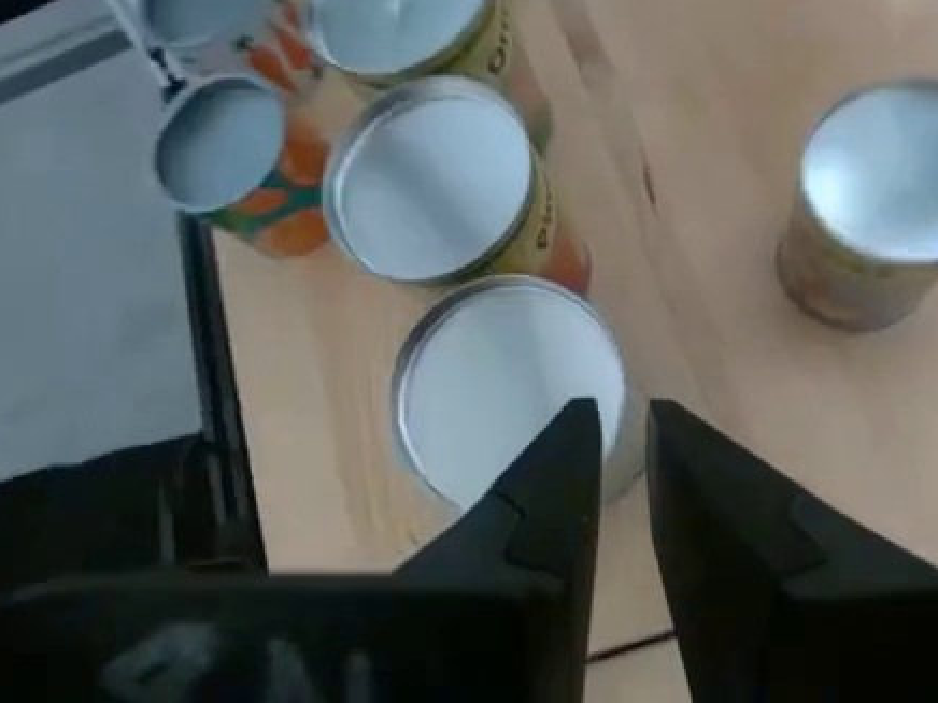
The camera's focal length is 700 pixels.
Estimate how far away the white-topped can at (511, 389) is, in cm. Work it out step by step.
True size ≈ 6.8 cm
Edge pixels: (393, 397), (627, 383)
Size in the image = √((627 − 393)² + (397 − 383)²) = 234 px
Distance = focal length × true size ÷ size in the image = 700 × 6.8 ÷ 234 = 20.3 cm
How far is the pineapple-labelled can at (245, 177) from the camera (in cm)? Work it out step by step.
True size ≈ 5.5 cm
Edge pixels: (221, 226), (283, 105)
Size in the image = √((283 − 221)² + (226 − 105)²) = 136 px
Distance = focal length × true size ÷ size in the image = 700 × 5.5 ÷ 136 = 28.3 cm
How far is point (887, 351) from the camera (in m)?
0.307
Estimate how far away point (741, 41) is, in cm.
36.3
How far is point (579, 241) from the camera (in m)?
0.287
